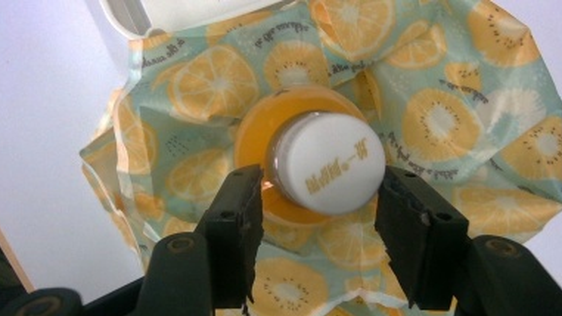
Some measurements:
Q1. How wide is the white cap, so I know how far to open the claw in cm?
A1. 2.7

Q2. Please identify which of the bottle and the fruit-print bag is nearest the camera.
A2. bottle

